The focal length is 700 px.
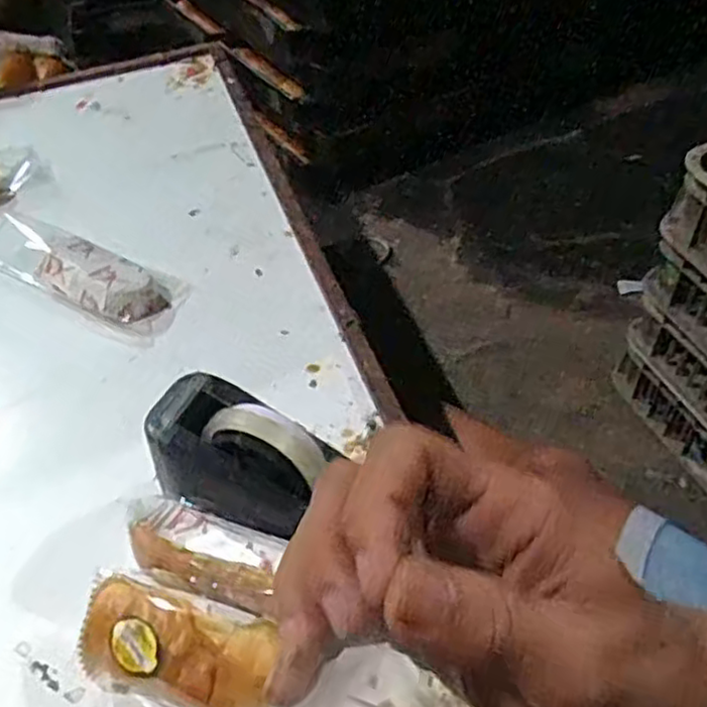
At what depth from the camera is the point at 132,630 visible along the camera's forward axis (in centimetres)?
43.4

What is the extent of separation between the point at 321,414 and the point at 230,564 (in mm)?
179

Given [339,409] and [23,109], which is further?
[23,109]

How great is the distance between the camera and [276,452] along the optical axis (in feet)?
1.499

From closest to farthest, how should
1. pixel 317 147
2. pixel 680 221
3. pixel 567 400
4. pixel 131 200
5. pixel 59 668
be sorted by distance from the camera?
pixel 59 668
pixel 680 221
pixel 131 200
pixel 567 400
pixel 317 147

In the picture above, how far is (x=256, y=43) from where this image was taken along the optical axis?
1.346 meters

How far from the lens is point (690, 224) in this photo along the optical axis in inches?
29.26

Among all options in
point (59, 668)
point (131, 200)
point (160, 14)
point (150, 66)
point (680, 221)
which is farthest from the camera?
point (160, 14)

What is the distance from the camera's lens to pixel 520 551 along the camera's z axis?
0.196 m

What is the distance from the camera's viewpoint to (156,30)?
1.617m

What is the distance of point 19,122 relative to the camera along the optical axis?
0.993 m

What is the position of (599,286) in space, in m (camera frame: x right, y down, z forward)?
(0.384, -0.105, 1.107)

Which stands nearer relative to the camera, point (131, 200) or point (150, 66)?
point (131, 200)

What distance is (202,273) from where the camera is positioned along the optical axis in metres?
0.743

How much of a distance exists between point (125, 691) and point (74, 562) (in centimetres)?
11.3

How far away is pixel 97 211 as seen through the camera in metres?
0.843

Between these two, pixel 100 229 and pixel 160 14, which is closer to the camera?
pixel 100 229

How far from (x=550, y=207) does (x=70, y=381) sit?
787mm

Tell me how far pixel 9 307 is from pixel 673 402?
0.766 m

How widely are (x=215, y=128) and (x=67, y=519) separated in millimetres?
600

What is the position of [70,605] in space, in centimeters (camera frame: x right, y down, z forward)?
(-20.3, 18.0, 49.6)

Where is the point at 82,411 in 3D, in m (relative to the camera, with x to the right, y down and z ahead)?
(-0.248, 0.053, 0.627)

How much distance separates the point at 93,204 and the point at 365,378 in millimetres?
452
